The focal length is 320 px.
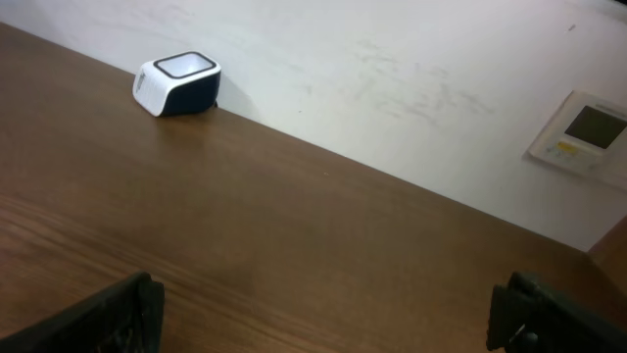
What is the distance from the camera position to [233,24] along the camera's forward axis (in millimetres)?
563

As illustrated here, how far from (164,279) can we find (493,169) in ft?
1.957

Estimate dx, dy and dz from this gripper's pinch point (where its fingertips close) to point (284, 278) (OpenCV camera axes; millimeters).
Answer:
(-26, 70, 227)

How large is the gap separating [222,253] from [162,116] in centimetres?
29.8

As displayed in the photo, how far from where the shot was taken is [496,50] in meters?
0.524

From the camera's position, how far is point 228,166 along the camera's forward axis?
46.4cm

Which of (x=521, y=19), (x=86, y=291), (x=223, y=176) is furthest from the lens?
(x=521, y=19)

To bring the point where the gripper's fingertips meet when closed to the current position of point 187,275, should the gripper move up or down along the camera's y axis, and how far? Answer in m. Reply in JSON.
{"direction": "down", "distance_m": 0.055}

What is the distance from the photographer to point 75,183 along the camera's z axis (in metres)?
0.331

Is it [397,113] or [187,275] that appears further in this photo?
[397,113]

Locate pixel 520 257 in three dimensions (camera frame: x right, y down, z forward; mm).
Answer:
(362, 141, 543)

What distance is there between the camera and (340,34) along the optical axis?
1.795 ft

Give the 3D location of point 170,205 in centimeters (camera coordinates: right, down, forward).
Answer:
(-15.6, 3.3, 35.3)

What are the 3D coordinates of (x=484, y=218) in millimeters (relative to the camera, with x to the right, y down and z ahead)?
(344, 85, 627)

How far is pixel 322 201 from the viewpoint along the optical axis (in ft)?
1.544

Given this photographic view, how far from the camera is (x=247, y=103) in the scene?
621 mm

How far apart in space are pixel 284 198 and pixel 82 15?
53.7 centimetres

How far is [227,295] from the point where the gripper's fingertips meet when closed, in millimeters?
214

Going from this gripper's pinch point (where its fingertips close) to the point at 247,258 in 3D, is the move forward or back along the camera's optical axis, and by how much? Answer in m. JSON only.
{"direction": "forward", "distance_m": 0.232}

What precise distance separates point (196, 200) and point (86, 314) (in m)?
0.323

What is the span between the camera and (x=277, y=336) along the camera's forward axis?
26.5cm

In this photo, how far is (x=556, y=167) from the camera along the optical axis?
59.4 centimetres

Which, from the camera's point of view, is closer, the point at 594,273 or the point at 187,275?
the point at 187,275

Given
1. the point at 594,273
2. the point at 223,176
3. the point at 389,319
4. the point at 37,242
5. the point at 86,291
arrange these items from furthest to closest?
the point at 594,273 > the point at 223,176 > the point at 389,319 > the point at 37,242 > the point at 86,291

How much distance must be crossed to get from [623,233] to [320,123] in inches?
24.58

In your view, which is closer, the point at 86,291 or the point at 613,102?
the point at 86,291

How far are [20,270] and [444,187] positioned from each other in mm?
636
